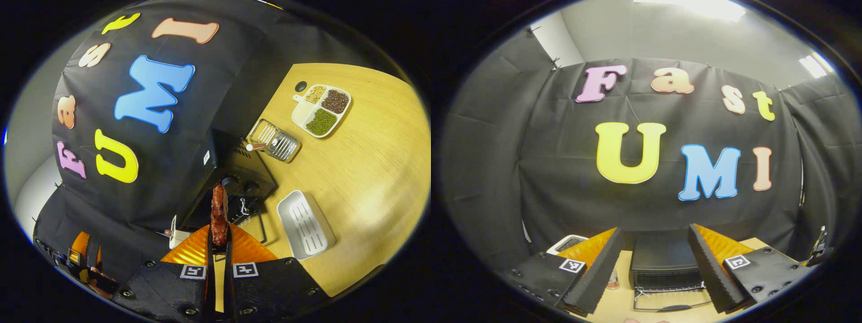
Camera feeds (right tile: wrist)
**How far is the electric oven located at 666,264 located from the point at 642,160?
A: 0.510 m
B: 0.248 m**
A

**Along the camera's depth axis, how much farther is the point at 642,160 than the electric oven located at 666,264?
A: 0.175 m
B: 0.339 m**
B

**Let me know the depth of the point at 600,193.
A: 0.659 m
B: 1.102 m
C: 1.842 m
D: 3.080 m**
A

